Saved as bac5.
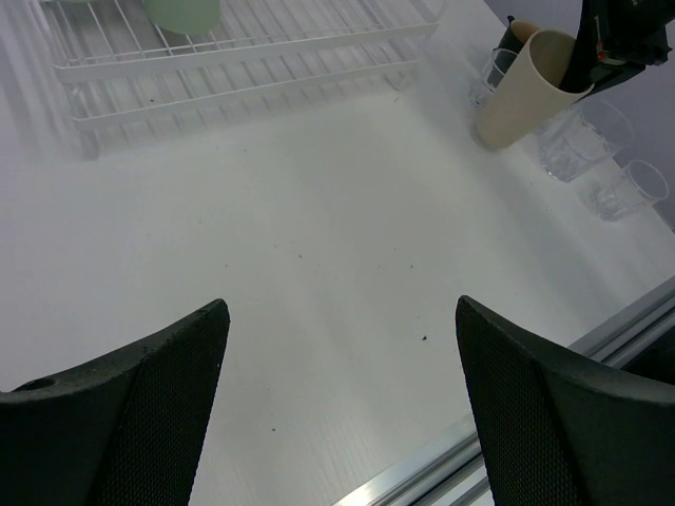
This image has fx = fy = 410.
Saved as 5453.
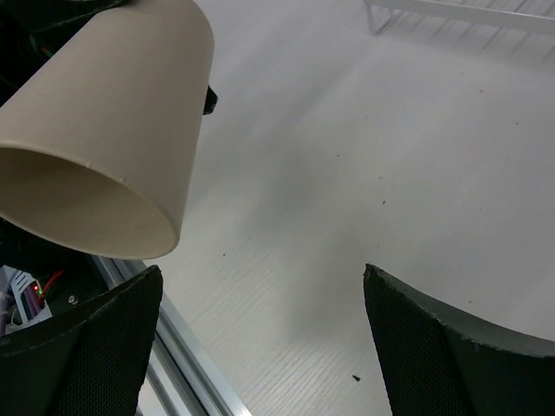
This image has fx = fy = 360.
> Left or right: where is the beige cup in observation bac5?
right
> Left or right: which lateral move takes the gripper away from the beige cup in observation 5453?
right
